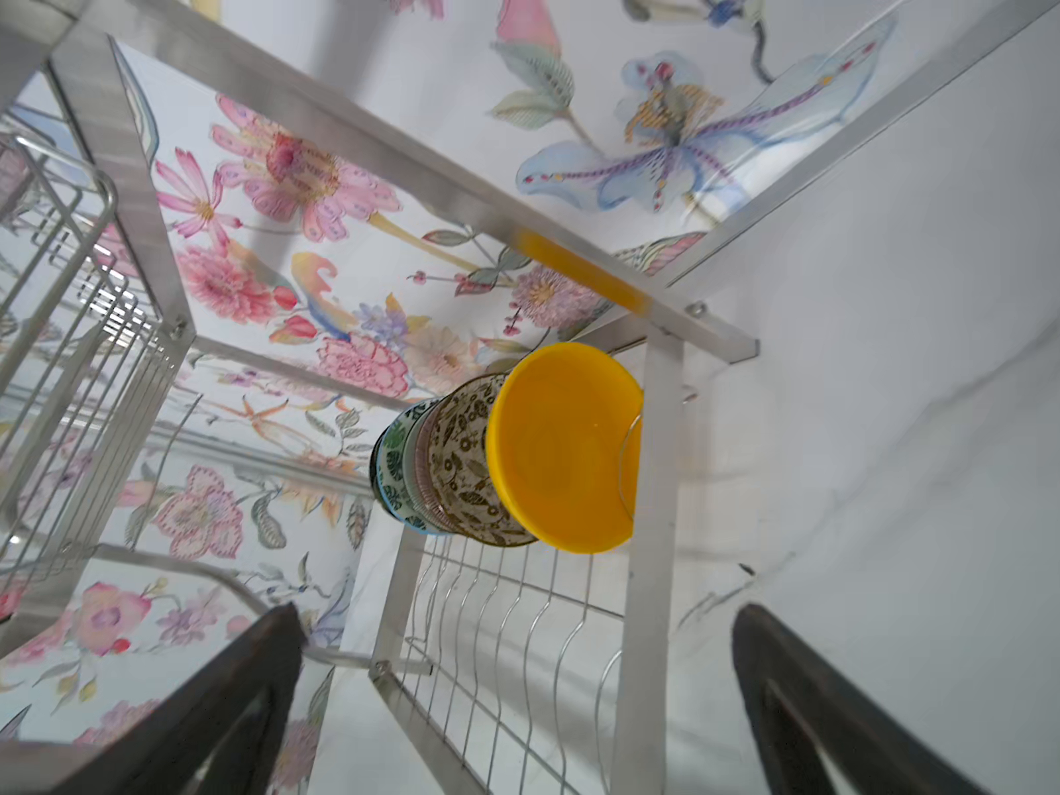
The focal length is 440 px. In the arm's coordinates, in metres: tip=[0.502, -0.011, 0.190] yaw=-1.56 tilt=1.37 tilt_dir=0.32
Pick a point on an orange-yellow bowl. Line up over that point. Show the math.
Orange-yellow bowl: pixel (562, 448)
Going straight down, the gripper lands at: (898, 700)
Error right in the picture ~ -0.082 m
Error up in the picture ~ 0.122 m
Picture right, in the arm's axes = (cos(yaw), sin(yaw)) = (cos(-1.56), sin(-1.56)) = (0.011, -1.000)
Picture up, in the arm's axes = (-sin(yaw), cos(yaw)) = (1.000, 0.011)
Move = error right * picture right + error up * picture up = -0.082 * (0.011, -1.000) + 0.122 * (1.000, 0.011) = (0.121, 0.083) m
Goal = tip + move = (0.502, -0.011) + (0.121, 0.083) = (0.623, 0.072) m
Length of the move = sqrt(0.121**2 + 0.083**2) = 0.147 m
Lined up already (within 0.02 m)? 0.147 >= 0.02, so no
